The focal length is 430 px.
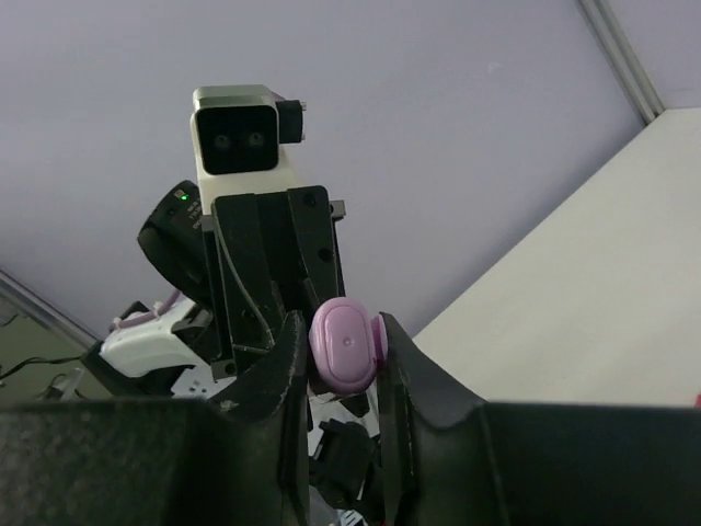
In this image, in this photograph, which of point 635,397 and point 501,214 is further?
point 501,214

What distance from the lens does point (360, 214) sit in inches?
30.48

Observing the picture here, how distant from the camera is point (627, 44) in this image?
0.738 m

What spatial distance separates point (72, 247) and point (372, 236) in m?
0.511

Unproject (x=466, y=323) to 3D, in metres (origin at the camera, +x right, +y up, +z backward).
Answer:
(0.192, -0.097, -0.743)

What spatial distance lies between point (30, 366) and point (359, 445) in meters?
0.648

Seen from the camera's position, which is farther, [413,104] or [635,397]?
[413,104]

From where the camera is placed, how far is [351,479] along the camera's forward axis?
1.629 feet

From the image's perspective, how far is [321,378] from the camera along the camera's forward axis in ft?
0.292

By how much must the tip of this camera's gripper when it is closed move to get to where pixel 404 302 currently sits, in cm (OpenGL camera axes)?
(9.9, -5.0, -69.4)

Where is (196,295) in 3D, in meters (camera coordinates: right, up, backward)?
(-0.119, -0.021, -0.323)

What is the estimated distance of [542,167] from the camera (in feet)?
2.654

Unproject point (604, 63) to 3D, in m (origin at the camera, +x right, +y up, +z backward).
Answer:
(0.450, 0.370, -0.766)

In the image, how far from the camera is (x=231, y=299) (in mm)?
197

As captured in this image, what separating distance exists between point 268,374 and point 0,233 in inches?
32.12

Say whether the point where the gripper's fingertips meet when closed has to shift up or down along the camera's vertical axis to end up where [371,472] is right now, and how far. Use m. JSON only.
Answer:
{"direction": "down", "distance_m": 0.233}

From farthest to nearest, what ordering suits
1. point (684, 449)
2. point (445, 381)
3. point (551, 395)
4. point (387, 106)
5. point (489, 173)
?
point (489, 173) → point (387, 106) → point (551, 395) → point (445, 381) → point (684, 449)

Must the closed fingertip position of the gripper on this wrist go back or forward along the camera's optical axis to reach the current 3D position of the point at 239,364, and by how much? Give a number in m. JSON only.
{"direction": "forward", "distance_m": 0.046}

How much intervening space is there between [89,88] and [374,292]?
0.573 metres

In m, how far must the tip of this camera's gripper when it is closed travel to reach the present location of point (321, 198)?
0.094

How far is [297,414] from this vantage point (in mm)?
66

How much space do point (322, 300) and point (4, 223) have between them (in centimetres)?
73.8

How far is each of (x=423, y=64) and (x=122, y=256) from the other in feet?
1.987

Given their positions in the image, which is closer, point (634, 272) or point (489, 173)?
point (634, 272)

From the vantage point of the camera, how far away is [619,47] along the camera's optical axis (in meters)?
0.746

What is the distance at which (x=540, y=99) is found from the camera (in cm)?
76.8

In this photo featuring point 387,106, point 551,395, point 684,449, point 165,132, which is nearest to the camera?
point 684,449
